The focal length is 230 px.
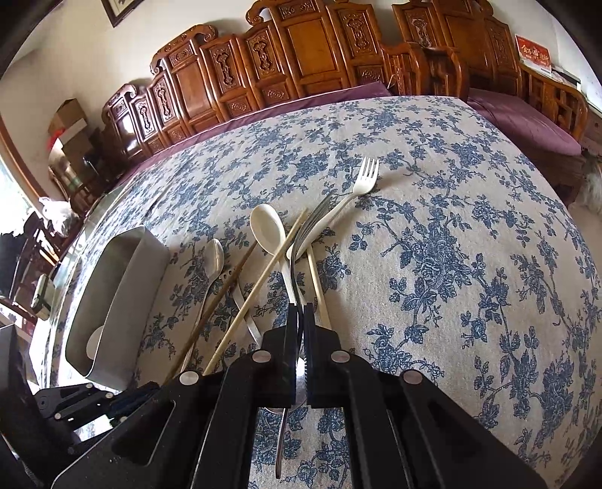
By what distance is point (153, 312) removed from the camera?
23.3 centimetres

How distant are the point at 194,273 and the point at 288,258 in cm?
11.8

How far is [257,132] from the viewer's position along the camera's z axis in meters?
0.47

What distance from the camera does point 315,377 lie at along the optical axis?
71 millimetres

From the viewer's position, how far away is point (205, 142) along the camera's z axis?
1.866 feet

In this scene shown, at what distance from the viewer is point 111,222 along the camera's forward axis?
1.605 ft

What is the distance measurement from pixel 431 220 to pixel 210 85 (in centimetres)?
136.3

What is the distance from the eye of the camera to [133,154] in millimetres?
1348

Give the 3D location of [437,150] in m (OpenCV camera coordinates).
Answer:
(0.194, -0.145, 0.260)

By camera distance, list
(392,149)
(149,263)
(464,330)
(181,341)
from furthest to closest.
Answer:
(392,149) → (149,263) → (181,341) → (464,330)

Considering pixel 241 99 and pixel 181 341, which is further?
pixel 241 99

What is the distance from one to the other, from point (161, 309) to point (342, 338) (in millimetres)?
207

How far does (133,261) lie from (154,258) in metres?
0.04

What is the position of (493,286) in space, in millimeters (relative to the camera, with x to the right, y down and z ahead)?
(160, 27, 140)

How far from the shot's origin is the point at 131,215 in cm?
44.5

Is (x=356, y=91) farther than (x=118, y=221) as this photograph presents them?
Yes

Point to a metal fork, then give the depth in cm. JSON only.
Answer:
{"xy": [300, 238], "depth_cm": 22.0}

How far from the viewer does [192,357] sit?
0.18 m

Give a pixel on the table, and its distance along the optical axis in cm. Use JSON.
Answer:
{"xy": [452, 263], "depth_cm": 16.6}

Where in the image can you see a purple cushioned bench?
[527, 120]
